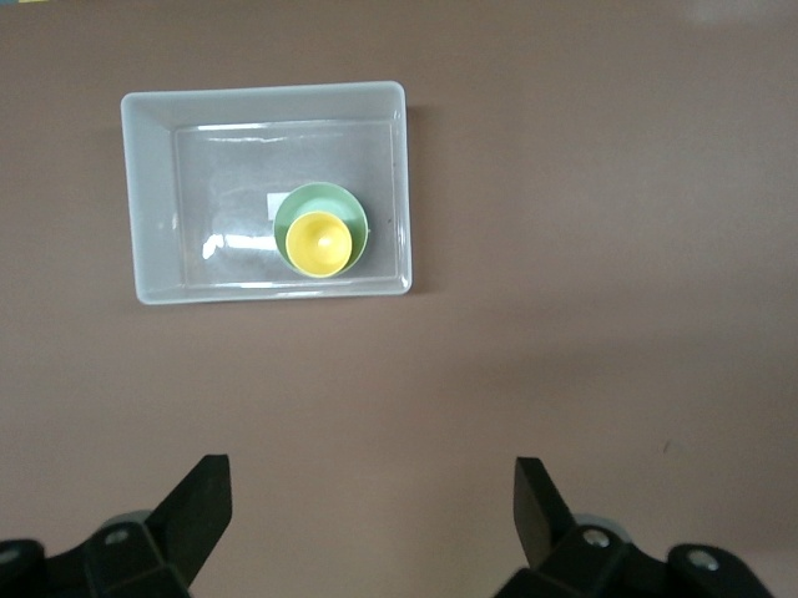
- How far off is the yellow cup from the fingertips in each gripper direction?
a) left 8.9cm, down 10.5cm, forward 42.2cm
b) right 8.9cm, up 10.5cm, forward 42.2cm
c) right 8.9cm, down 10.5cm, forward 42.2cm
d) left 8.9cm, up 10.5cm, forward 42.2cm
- d)
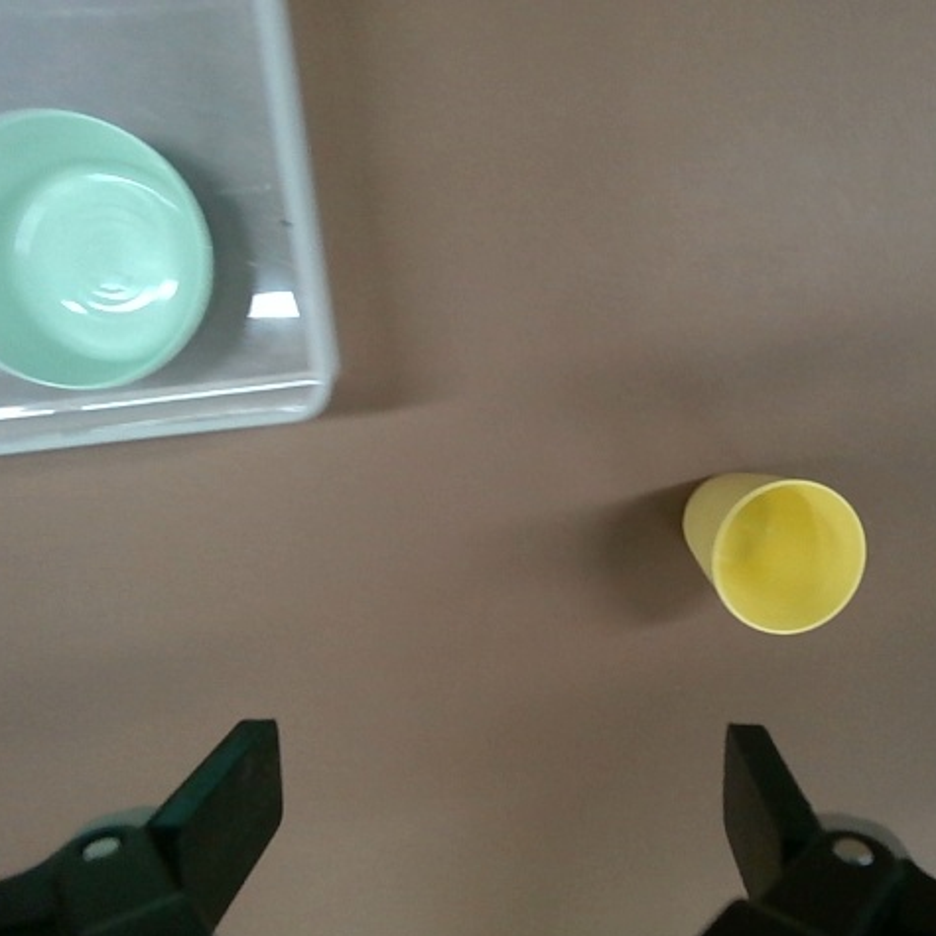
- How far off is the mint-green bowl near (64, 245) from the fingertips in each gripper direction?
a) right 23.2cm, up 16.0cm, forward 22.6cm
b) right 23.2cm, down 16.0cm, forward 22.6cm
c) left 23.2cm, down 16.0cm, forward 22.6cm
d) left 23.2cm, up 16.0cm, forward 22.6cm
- d)
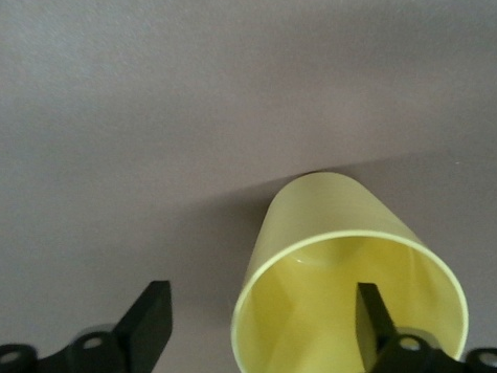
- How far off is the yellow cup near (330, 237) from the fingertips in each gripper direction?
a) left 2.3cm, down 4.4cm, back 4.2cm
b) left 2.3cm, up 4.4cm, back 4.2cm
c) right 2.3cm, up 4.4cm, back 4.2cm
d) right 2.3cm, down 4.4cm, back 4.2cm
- c)
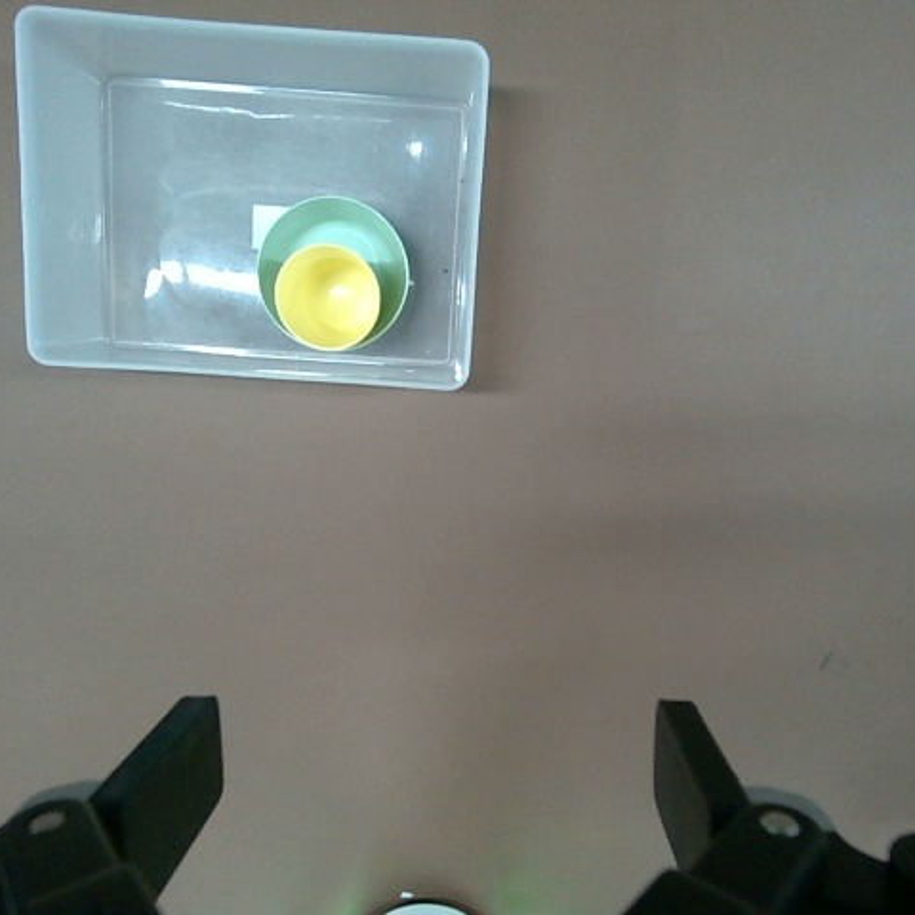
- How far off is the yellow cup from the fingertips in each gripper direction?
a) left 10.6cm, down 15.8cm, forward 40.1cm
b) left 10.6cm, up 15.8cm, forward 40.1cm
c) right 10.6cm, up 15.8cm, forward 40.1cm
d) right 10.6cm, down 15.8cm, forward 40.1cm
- b)
